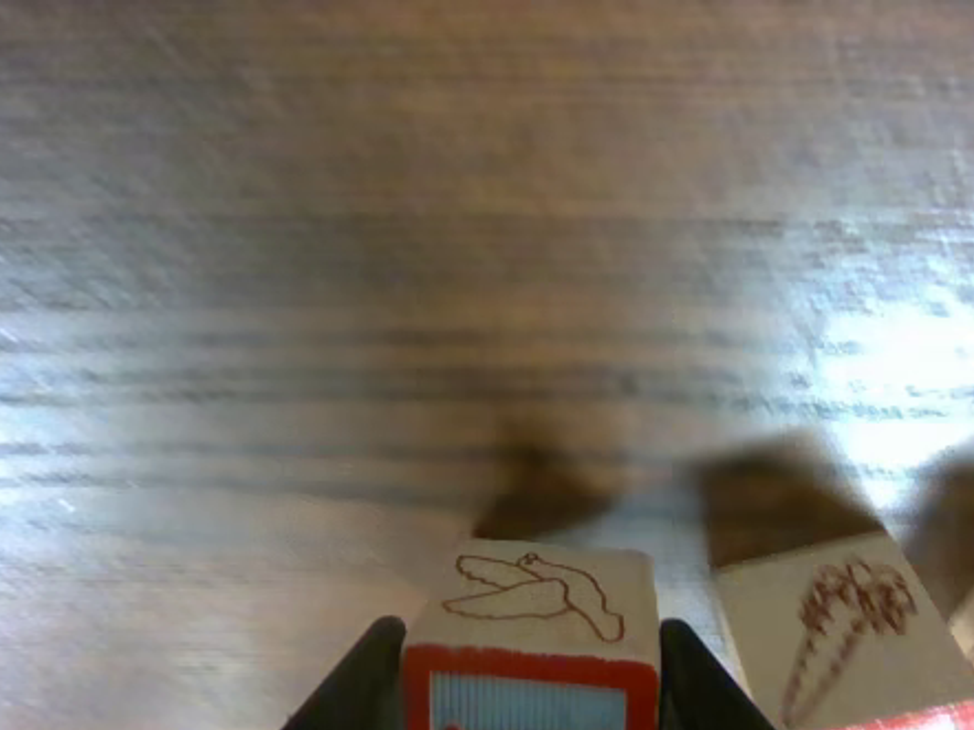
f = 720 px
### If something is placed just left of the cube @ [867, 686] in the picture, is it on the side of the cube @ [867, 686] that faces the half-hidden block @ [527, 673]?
yes

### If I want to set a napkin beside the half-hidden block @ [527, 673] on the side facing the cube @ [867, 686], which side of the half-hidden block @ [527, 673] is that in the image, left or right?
right

